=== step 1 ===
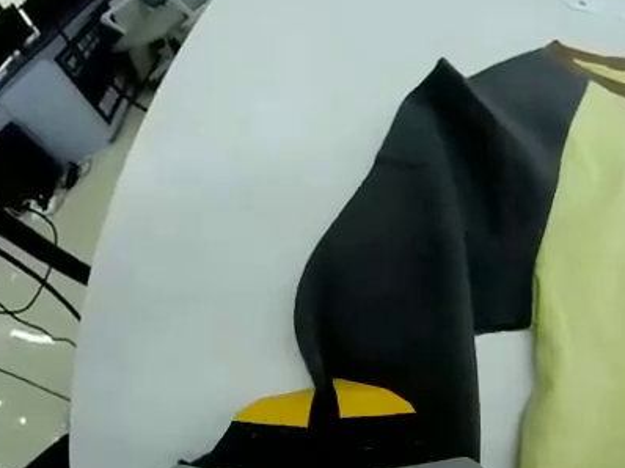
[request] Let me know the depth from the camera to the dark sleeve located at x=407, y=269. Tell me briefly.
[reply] Looks like 12.8 cm.
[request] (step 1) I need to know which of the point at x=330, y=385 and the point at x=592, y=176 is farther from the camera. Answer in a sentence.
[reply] The point at x=592, y=176 is further.
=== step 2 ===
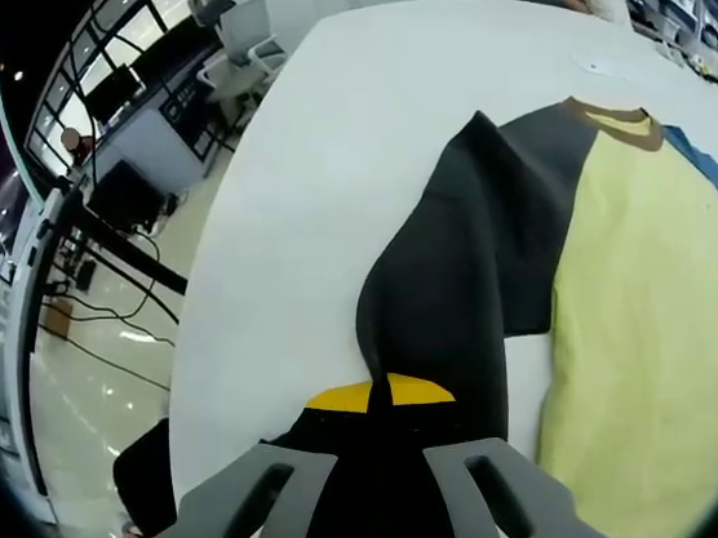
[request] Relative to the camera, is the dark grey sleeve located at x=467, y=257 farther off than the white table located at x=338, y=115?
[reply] no
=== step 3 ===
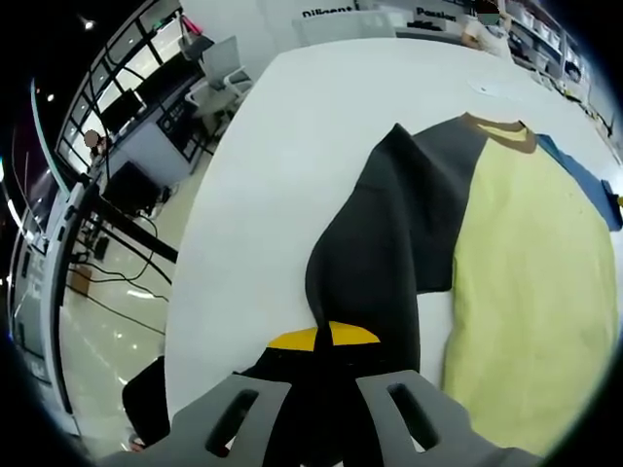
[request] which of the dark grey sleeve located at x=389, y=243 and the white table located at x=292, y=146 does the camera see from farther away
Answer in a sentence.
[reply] My answer is the white table.
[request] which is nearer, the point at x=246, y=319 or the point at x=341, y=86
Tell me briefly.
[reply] Looks like the point at x=246, y=319.
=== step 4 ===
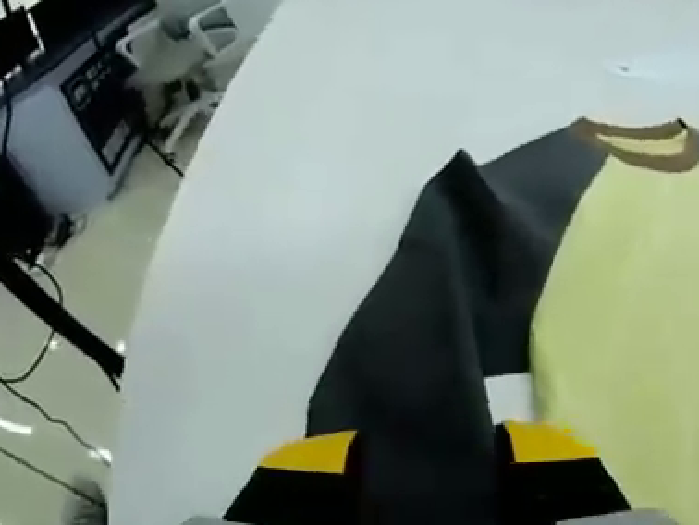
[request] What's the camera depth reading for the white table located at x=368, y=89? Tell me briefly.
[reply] Somewhere near 36.6 cm.
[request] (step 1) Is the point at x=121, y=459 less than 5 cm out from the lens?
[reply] no
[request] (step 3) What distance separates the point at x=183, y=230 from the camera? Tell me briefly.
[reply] Roughly 132.6 cm.
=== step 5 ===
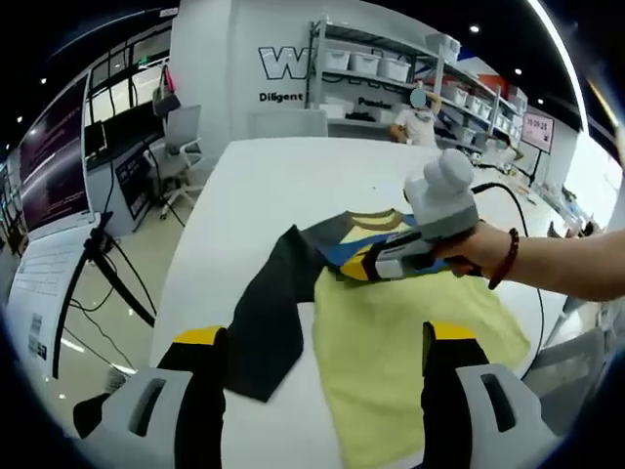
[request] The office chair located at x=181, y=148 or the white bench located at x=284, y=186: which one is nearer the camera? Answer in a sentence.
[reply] That's the white bench.
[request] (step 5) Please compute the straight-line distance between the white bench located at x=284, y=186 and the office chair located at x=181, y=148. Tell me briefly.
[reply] approx 139.4 cm
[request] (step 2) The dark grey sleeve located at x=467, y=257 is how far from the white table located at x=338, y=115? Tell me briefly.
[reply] Roughly 19.4 cm.
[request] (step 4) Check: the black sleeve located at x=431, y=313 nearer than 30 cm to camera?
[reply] yes
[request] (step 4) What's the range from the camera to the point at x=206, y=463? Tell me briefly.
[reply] Depth: 18.0 cm.
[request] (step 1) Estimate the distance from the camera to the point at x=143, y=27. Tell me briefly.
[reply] 137.2 cm.
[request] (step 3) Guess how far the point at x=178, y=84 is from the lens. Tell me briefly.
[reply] About 123.4 cm.
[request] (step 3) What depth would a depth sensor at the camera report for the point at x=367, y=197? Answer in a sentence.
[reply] The camera is 14.7 cm from the point at x=367, y=197.
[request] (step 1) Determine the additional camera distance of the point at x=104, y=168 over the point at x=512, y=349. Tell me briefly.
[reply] 144.6 cm.
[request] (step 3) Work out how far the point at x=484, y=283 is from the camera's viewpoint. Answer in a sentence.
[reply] The point at x=484, y=283 sits about 10.4 cm away.
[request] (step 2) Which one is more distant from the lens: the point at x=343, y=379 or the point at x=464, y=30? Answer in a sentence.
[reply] The point at x=464, y=30 is farther.
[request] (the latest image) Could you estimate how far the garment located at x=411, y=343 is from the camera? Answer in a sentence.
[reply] I'd say 22.5 cm.
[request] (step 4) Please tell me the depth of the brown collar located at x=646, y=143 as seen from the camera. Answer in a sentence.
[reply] It's roughly 24.7 cm from the lens.
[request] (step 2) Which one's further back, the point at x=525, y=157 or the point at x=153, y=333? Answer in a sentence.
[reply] That would be the point at x=153, y=333.
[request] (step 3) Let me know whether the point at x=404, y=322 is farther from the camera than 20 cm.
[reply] no
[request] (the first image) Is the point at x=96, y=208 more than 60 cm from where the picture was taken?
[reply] yes
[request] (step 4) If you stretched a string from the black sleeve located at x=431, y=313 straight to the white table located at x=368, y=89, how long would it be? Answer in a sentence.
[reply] I get 26.3 cm.
